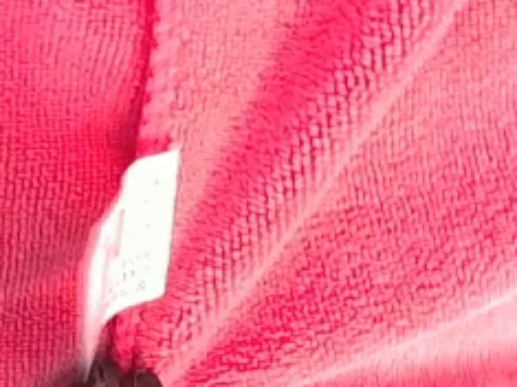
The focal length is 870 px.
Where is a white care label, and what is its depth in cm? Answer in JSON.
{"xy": [128, 247], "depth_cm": 14.0}
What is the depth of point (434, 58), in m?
0.147
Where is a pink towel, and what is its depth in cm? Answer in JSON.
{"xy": [476, 25], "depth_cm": 14.7}
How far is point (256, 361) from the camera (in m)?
0.158
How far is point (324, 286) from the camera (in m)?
0.156
